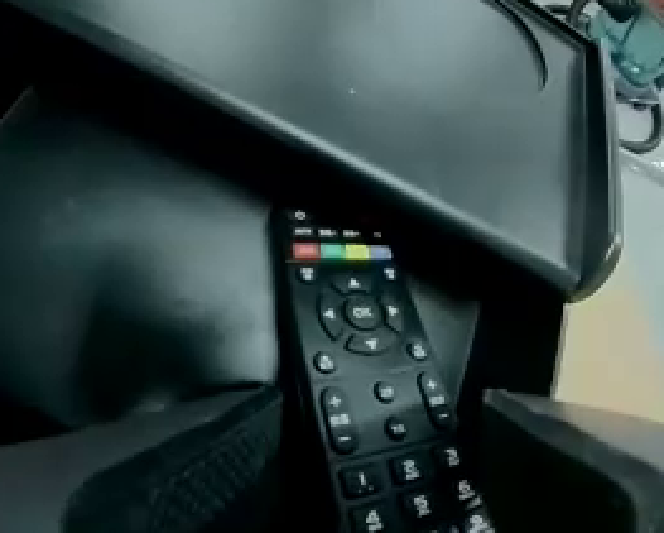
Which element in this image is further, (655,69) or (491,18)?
(655,69)

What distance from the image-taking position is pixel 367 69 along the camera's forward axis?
0.110 meters

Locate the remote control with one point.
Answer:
(374, 410)

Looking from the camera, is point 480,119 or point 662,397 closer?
point 480,119

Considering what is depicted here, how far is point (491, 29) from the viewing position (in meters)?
0.132

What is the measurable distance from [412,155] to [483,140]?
2.8 cm

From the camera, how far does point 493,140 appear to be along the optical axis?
11.3 cm

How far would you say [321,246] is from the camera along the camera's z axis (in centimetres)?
12.3

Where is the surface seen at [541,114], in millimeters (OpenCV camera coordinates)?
(79, -55, 123)

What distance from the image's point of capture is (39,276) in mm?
122

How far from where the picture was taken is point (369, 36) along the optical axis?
0.115 meters

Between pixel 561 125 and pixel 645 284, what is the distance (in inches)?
39.18

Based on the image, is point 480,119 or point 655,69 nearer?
point 480,119

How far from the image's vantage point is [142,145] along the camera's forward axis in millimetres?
136

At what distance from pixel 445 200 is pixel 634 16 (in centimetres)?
128.2

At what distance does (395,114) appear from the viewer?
10.7cm

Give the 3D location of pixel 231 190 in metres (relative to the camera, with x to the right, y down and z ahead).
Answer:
(-0.037, -0.027, 0.135)

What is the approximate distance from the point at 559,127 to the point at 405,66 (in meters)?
0.065
